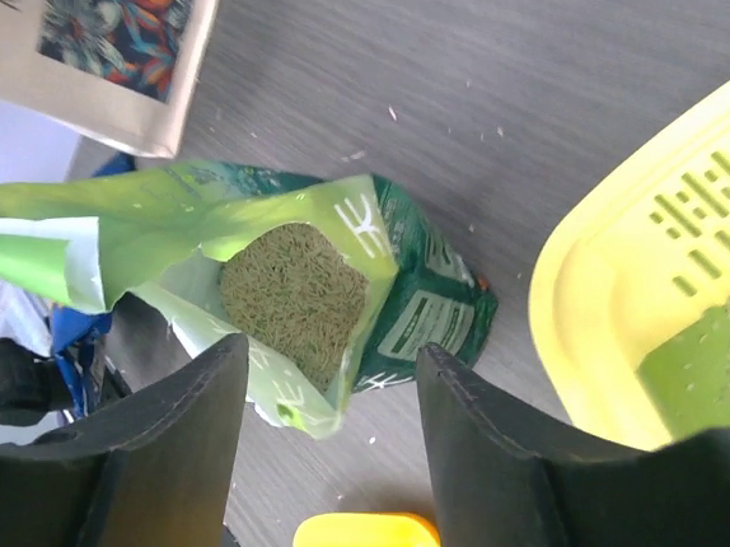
Query: Would the green pouch @ column 54, row 223 sit on the left once the photo is rotated through 180 degrees?
Result: no
Query: If a pan meant to centre the litter box @ column 639, row 281 went the right way but far too far, which edge of the view would the litter box @ column 639, row 281 drift toward, left or right?
Result: left
Query: For the longest reach from an image edge to the litter box @ column 639, row 281, should the arm enter from the right or left edge?
Result: left
